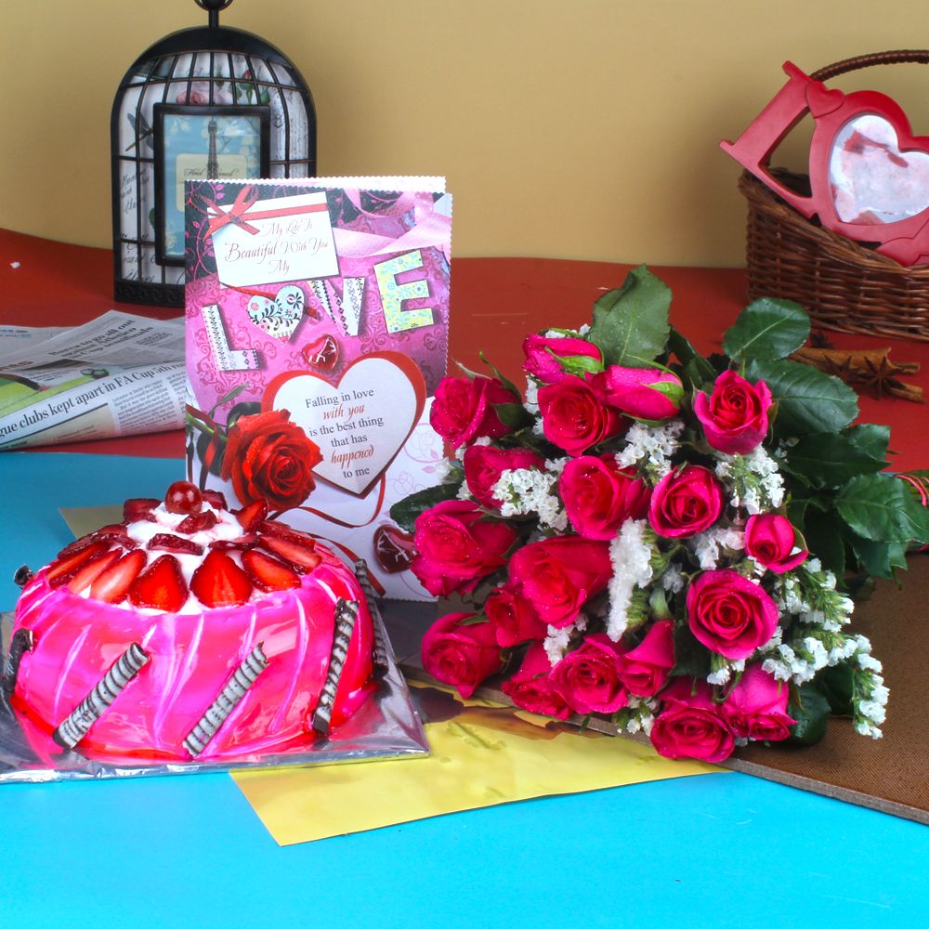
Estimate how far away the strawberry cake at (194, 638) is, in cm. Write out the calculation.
Opposite edges: (11, 656), (383, 656)
Real size ≈ 18.3 cm
Size in pixels = 383 - 11 = 372 px
Focal length ≈ 2220 px
Depth = focal length × real size / size in pixels = 2220 × 18.3 / 372 = 109.2 cm
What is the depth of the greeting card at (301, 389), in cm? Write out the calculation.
Opposite edges: (385, 177), (385, 597)
Real size ≈ 23.7 cm
Size in pixels = 597 - 177 = 420 px
Depth = focal length × real size / size in pixels = 2220 × 23.7 / 420 = 125.3 cm
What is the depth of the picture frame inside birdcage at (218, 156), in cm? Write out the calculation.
Opposite edges: (180, 104), (180, 266)
Real size ≈ 15.9 cm
Size in pixels = 266 - 104 = 162 px
Depth = focal length × real size / size in pixels = 2220 × 15.9 / 162 = 217.9 cm
